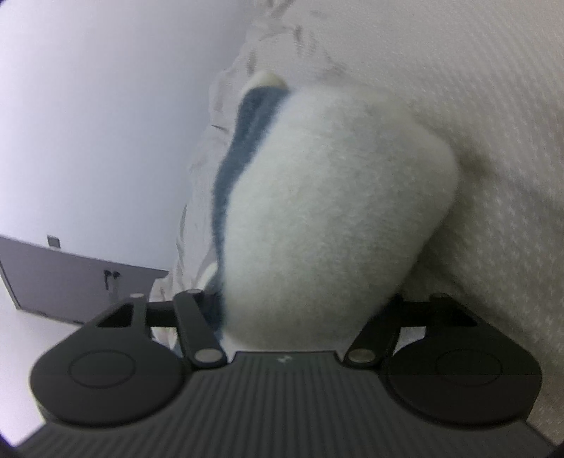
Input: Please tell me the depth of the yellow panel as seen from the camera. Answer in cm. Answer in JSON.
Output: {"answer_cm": null}
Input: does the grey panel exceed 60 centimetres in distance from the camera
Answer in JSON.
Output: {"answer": true}
